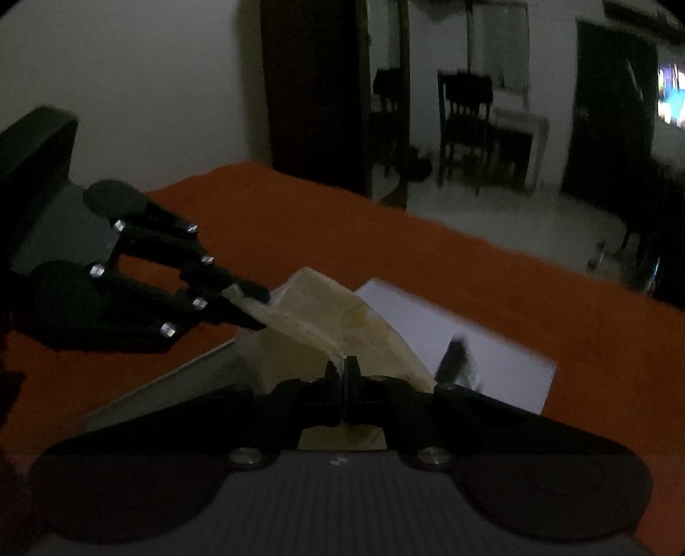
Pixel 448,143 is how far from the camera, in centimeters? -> About 233.1 cm.
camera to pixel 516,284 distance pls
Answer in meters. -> About 0.593 m.
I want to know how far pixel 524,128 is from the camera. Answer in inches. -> About 86.5 in.
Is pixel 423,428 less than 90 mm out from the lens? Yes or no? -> Yes.
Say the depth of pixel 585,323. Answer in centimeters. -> About 48.6 cm.
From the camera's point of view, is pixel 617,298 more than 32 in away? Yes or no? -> No.
